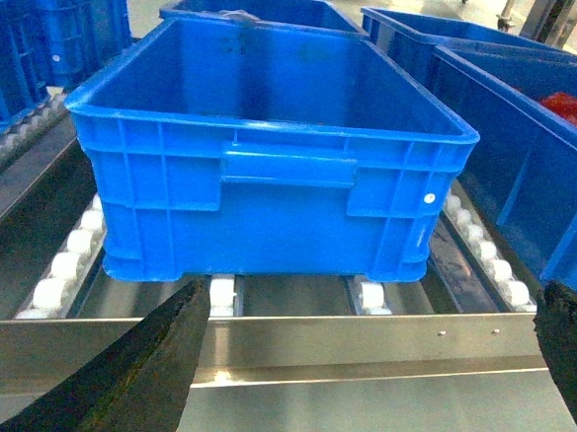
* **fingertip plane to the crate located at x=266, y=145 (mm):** 202
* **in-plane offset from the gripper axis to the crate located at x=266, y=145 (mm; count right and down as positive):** [-54, 41]
